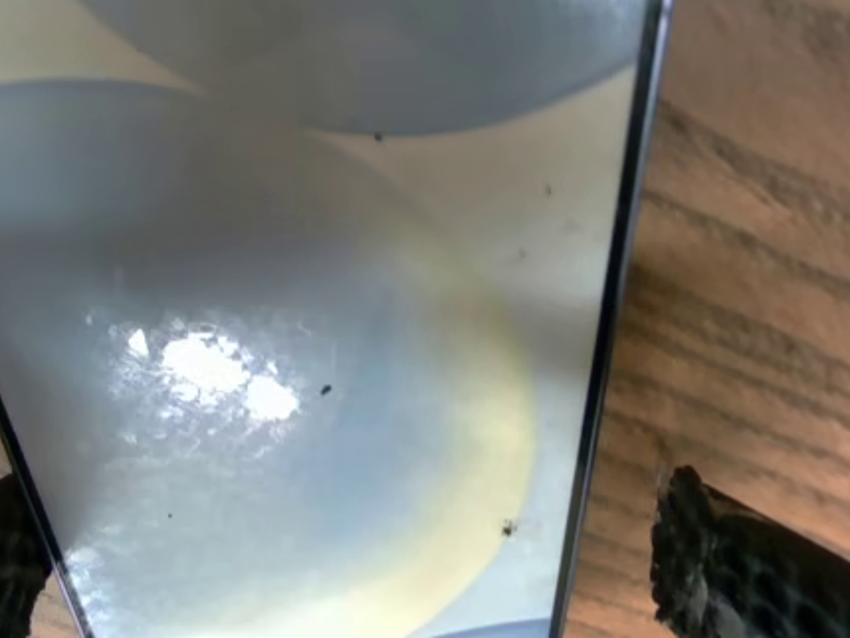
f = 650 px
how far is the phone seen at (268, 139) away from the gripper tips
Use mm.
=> 57 millimetres
